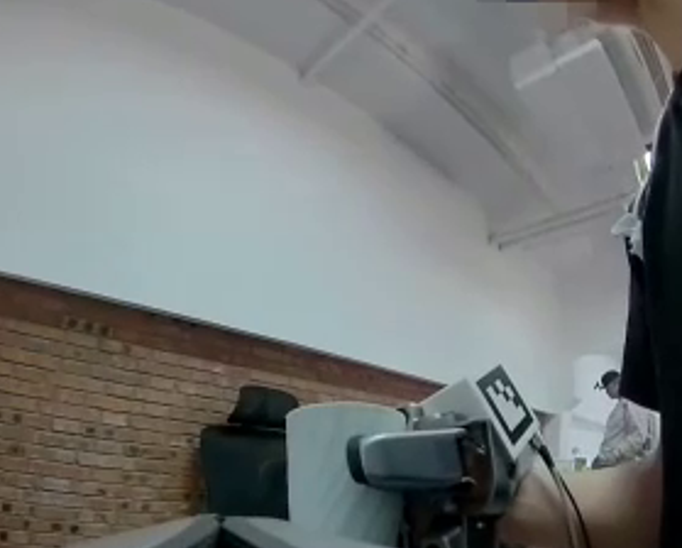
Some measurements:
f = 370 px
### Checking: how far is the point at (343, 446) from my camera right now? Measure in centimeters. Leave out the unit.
20.6

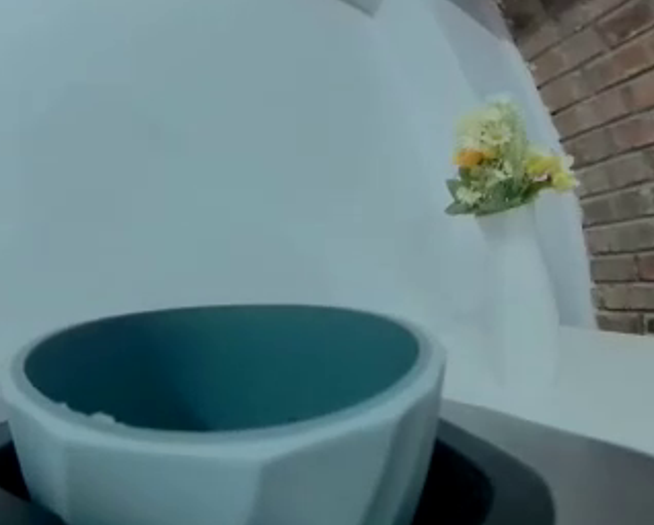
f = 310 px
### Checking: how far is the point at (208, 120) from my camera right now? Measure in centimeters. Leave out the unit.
47.5

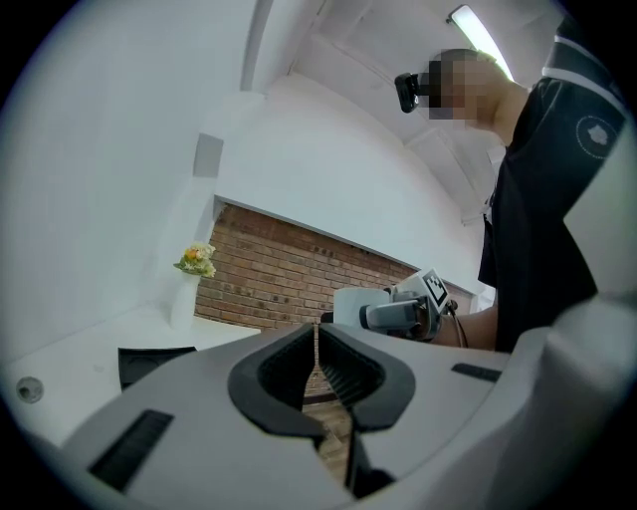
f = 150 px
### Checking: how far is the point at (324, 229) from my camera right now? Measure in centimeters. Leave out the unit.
100.4

